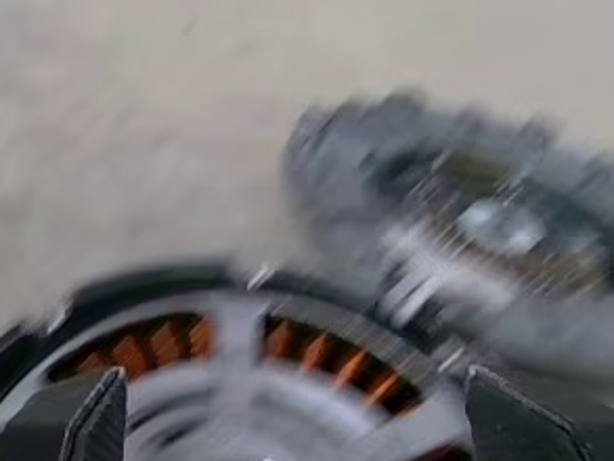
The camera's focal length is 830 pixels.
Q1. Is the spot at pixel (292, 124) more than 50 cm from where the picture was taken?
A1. no

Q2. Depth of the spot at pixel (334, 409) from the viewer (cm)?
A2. 12.6 cm

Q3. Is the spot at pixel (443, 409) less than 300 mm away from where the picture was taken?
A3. yes

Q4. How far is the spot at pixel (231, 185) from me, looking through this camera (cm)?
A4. 18.0 cm

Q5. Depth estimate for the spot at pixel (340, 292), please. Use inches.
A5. 5.5 in

